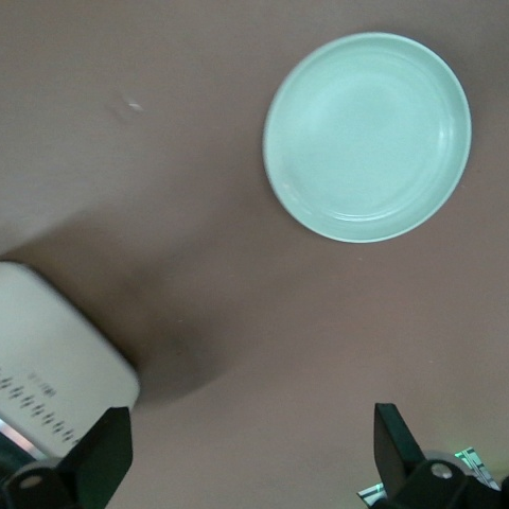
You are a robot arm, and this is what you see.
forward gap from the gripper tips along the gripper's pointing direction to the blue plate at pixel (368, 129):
263 mm
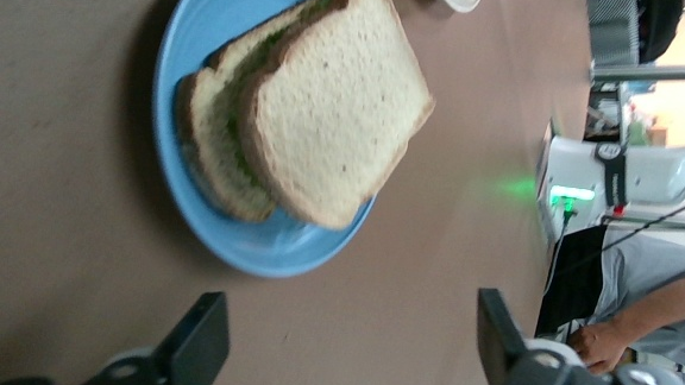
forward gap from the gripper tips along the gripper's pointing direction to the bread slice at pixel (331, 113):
116 mm
